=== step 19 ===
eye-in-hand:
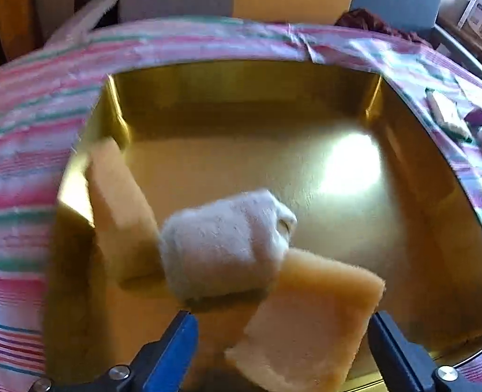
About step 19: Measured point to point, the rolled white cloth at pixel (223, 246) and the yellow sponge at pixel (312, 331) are 62 millimetres apart.
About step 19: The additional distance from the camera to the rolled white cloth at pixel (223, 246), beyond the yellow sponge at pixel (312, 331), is 30 millimetres.
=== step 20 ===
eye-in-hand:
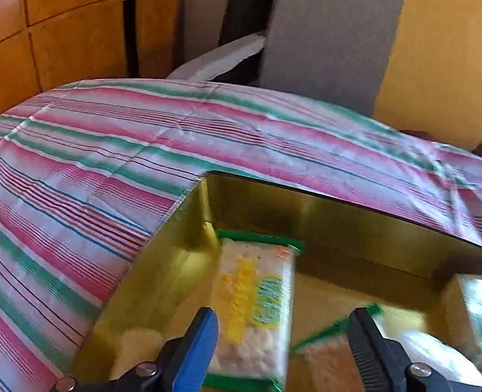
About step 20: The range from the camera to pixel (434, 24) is 574 millimetres.
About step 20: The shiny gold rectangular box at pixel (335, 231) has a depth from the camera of 199 millimetres.
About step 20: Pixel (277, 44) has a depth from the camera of 812 millimetres.
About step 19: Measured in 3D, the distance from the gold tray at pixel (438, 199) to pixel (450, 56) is 1299 millimetres.
